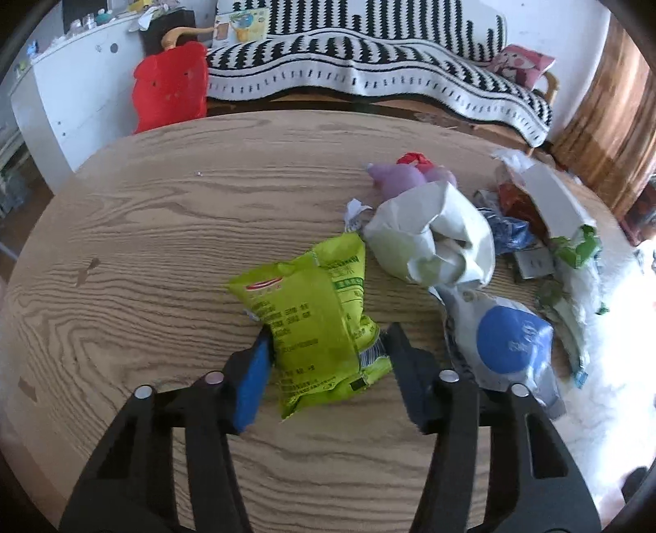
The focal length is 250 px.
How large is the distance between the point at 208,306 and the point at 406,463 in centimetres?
16.5

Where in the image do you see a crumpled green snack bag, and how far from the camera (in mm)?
(314, 324), 110 mm

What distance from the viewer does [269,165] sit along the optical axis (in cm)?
24.3

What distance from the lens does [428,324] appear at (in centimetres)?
15.8

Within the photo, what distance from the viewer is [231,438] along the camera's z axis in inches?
4.51

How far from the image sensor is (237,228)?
0.646 ft

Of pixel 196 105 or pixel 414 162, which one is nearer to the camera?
pixel 414 162

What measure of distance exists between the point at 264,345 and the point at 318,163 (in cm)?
20.0

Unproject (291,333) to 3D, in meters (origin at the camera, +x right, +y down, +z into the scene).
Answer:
(-0.017, 0.031, 0.111)

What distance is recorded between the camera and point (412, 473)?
105mm

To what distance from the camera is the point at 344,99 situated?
2.360ft

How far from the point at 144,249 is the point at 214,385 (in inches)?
7.05

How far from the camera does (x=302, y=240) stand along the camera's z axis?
19.2cm

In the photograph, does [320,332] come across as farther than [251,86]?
No

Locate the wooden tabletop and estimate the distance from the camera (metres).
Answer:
(172, 230), 0.195 metres

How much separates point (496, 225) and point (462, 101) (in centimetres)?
82.7

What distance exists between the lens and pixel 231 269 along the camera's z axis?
6.92 inches

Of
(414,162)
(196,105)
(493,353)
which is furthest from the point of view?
(196,105)

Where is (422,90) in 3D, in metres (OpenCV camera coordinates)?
(0.320, -0.598, 0.668)
